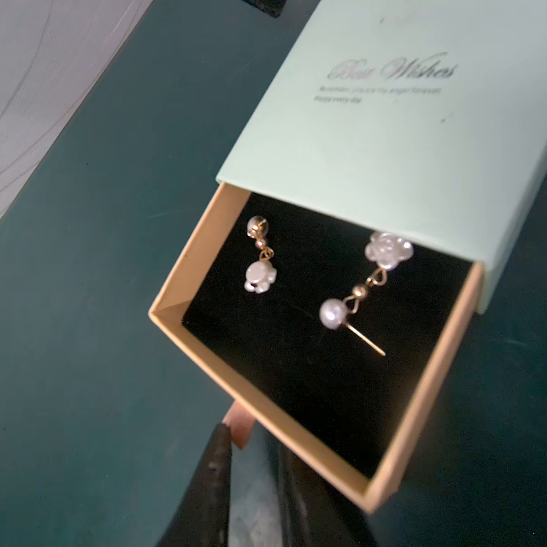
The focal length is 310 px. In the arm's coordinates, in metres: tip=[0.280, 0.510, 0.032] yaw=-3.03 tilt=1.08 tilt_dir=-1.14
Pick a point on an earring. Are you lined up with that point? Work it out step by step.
Earring: pixel (259, 272)
Spot straight below the gripper: (281, 449)
Gap right in the image ≈ 0.005 m (as if seen from straight overhead; perspective puts the point's pixel left of the landing spot)
Gap up in the image ≈ 0.055 m
Image right, in the arm's axes = (cos(yaw), sin(yaw)) = (cos(-3.03), sin(-3.03)) = (-0.994, -0.111)
Image up, in the arm's axes = (-sin(yaw), cos(yaw)) = (0.111, -0.994)
Move = gap right * image right + gap up * image up = 0.005 * (-0.994, -0.111) + 0.055 * (0.111, -0.994) = (0.001, -0.055) m
Goal = tip + move = (0.280, 0.510) + (0.001, -0.055) = (0.281, 0.455) m
Length of the move = sqrt(0.001^2 + (-0.055)^2) = 0.055 m
Lined up (within 0.02 m)? 0.055 >= 0.02, so no
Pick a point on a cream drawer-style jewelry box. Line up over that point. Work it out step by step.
Cream drawer-style jewelry box: pixel (402, 133)
Spot straight below the gripper: (281, 449)
Gap right in the image ≈ 0.060 m
Gap up in the image ≈ 0.073 m
Image right, in the arm's axes = (cos(yaw), sin(yaw)) = (cos(-3.03), sin(-3.03)) = (-0.994, -0.111)
Image up, in the arm's axes = (-sin(yaw), cos(yaw)) = (0.111, -0.994)
Move = gap right * image right + gap up * image up = 0.060 * (-0.994, -0.111) + 0.073 * (0.111, -0.994) = (-0.052, -0.079) m
Goal = tip + move = (0.280, 0.510) + (-0.052, -0.079) = (0.228, 0.431) m
Length of the move = sqrt((-0.052)^2 + (-0.079)^2) = 0.095 m
Lined up already (within 0.02 m)? 0.095 >= 0.02, so no
